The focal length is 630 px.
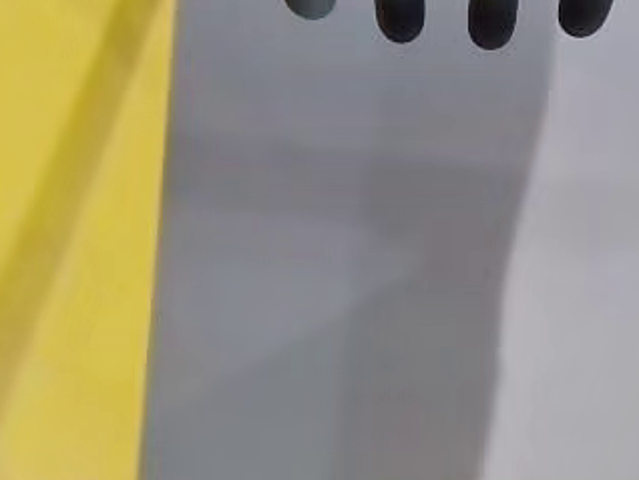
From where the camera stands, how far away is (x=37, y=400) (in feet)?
1.31

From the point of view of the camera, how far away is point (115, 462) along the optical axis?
478mm

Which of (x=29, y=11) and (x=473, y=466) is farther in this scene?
(x=473, y=466)

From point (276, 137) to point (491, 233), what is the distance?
26.9cm

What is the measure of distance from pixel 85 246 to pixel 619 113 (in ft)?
1.72

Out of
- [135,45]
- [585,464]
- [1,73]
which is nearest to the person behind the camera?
[1,73]

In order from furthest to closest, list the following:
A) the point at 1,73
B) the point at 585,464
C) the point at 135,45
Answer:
the point at 585,464
the point at 135,45
the point at 1,73

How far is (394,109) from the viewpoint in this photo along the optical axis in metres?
0.70

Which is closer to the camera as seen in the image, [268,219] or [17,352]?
[17,352]

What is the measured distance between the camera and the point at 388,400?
29.96 inches

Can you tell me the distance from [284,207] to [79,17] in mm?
402

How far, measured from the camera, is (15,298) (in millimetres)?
366

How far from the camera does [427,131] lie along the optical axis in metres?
0.69

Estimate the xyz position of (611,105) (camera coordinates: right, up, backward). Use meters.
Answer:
(0.312, 0.145, -0.629)

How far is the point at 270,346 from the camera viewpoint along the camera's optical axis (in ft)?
2.58

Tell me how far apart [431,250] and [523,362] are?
17.1cm

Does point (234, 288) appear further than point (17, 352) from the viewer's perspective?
Yes

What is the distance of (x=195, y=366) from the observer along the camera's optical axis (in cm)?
81.6

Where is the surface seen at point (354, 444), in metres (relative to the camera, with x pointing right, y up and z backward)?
(0.046, -0.251, -0.783)

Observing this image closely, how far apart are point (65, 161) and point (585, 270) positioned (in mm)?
530

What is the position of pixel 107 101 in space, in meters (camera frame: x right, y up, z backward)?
(-0.122, 0.082, -0.399)

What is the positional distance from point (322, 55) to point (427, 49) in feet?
0.39

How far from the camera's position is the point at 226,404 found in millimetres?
816
